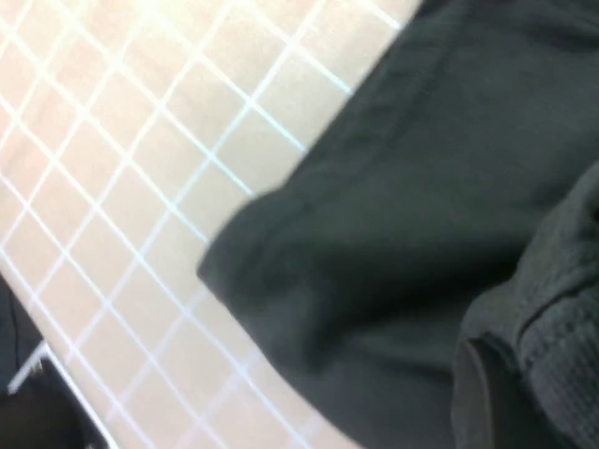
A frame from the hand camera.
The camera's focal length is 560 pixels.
1. Give me the range from the camera to the spot at pixel [488, 69].
A: 260 millimetres
B: 133 millimetres
A
2. Does the spot at pixel [170, 376] lie farther from the camera than the spot at pixel [340, 289]?
A: No
B: Yes
B
3. Does the gap between the lens and the spot at pixel [229, 62] exceed 170 millimetres?
A: Yes
B: No
A
4. The spot at pixel [435, 399] is how far from the camera?
A: 1153 millimetres
B: 549 millimetres
C: 262 millimetres
C
5. Which is nearest the camera out of the spot at pixel [77, 390] and the spot at pixel [319, 262]?
A: the spot at pixel [319, 262]
B: the spot at pixel [77, 390]
A
